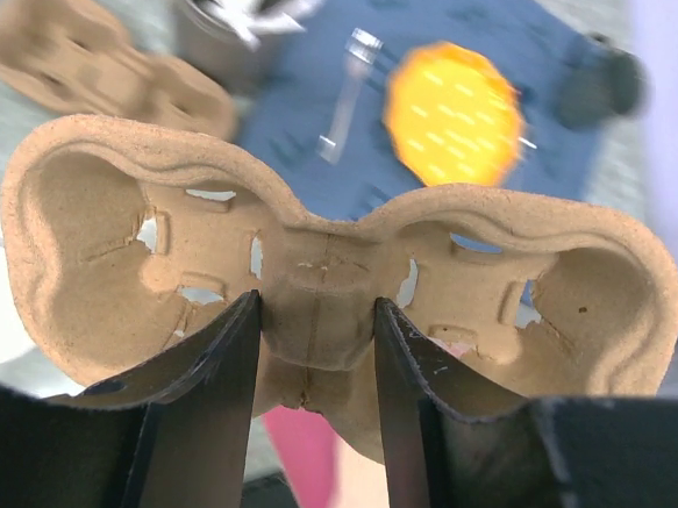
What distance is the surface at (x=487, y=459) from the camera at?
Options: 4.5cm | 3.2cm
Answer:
4.5cm
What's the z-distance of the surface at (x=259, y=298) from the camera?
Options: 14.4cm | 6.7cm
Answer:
14.4cm
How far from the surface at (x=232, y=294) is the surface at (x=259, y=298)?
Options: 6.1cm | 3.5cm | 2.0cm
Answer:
3.5cm
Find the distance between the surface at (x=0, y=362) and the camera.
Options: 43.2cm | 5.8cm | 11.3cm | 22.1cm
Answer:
43.2cm
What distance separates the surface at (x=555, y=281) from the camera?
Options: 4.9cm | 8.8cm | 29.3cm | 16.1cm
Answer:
16.1cm
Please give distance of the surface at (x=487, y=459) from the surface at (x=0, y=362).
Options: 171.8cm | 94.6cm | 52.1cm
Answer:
52.1cm
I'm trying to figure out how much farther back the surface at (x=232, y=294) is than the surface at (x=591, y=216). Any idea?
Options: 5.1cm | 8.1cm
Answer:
5.1cm
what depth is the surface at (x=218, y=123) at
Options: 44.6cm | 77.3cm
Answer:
44.6cm
